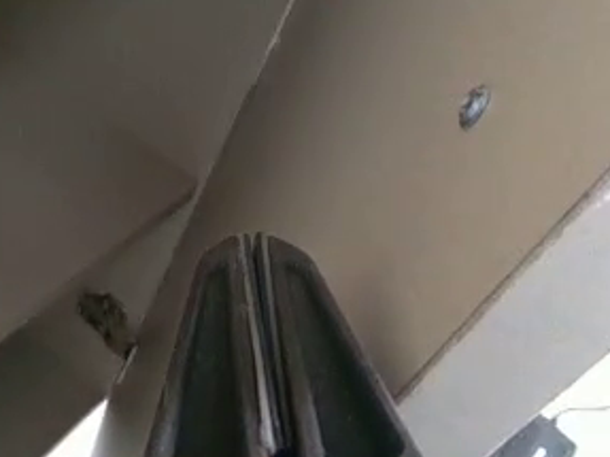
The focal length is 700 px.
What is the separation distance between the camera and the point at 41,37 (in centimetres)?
48.2

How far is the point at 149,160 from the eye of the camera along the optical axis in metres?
0.481

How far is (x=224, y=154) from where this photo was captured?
0.458 meters

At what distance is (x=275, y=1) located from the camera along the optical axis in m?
0.402

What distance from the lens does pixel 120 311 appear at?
542 mm

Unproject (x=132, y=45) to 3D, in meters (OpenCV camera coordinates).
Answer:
(-0.115, -0.121, 0.462)

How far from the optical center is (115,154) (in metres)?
0.469

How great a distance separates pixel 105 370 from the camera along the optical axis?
1.906 feet

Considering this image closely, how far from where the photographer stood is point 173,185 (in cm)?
47.0

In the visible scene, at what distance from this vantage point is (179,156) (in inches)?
19.20
